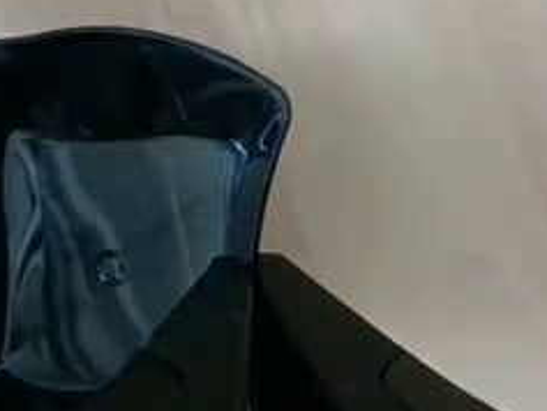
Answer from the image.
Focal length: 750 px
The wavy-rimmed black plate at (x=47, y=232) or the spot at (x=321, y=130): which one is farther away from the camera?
spot at (x=321, y=130)

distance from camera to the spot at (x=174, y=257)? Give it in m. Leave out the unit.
0.118

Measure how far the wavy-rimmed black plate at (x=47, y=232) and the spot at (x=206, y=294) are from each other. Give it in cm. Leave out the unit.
4.3

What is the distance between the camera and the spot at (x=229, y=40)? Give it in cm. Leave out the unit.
15.3

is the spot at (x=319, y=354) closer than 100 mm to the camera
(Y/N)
Y

